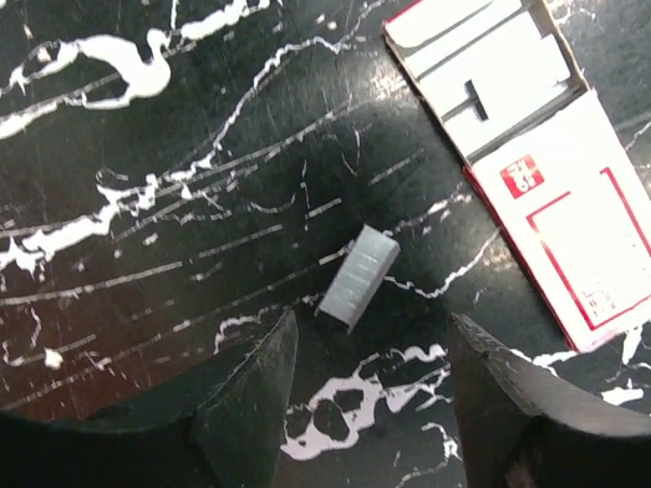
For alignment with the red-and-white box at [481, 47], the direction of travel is right.
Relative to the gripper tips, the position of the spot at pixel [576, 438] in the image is lower.
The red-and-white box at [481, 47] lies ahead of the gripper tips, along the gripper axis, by 1.9 in.
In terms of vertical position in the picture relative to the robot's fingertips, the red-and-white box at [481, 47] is further up.
